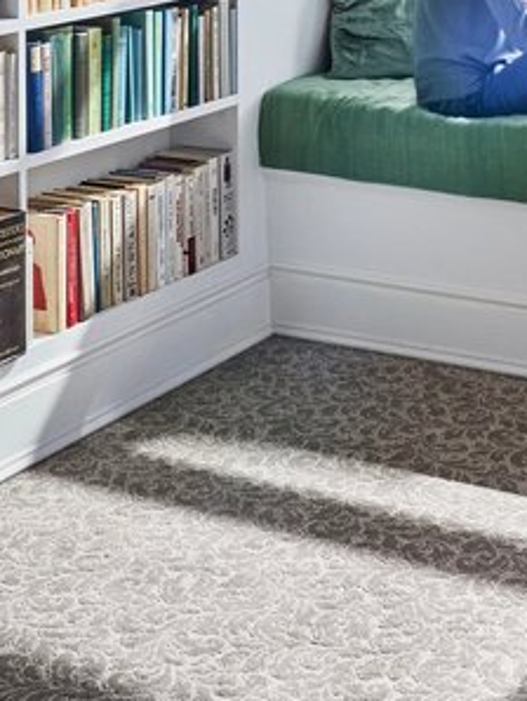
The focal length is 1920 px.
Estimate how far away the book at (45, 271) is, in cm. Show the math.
Edges: (45, 210), (53, 333)
True size ≈ 25.2 cm
Size in pixels = √((53 − 45)² + (333 − 210)²) = 123 px
Distance = focal length × true size / size in pixels = 1920 × 25.2 / 123 = 393.4 cm
